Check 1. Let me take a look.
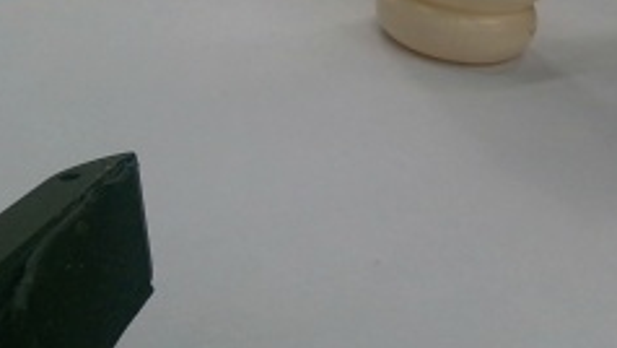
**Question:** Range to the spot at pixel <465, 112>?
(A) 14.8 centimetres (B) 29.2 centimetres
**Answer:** B

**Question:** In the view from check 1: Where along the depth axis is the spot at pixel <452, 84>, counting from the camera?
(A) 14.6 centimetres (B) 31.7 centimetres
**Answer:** B

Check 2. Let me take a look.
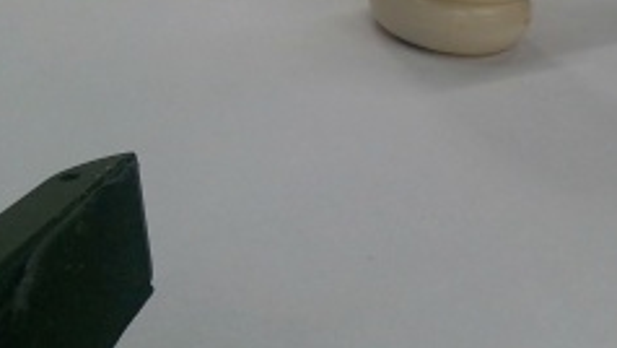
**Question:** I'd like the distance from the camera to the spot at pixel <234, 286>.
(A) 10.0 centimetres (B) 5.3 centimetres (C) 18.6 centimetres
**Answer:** C

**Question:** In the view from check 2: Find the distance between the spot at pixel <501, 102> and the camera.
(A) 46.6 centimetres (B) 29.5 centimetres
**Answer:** B

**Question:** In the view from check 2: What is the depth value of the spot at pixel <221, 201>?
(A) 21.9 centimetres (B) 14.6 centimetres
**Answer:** A

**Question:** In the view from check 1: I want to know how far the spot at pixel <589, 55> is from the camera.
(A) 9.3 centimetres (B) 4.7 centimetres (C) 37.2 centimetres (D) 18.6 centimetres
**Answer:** C

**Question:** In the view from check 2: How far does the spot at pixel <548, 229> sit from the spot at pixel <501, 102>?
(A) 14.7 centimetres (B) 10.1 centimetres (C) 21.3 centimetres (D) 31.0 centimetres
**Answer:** B

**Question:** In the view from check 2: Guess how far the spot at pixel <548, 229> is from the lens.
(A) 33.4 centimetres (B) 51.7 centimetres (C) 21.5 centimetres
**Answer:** C

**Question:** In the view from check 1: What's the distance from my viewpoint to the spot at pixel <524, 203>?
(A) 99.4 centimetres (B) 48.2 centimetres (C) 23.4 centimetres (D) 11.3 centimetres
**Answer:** C

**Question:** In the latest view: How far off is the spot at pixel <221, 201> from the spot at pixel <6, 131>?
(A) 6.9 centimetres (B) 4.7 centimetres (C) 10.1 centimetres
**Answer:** C

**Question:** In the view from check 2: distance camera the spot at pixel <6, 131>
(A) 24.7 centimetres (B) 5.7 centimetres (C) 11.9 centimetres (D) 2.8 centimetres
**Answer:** A

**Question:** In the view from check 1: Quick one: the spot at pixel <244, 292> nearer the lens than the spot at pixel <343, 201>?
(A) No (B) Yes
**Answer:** B

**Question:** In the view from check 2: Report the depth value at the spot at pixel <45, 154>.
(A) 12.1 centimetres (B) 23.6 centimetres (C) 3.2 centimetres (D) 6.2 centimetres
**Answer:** B

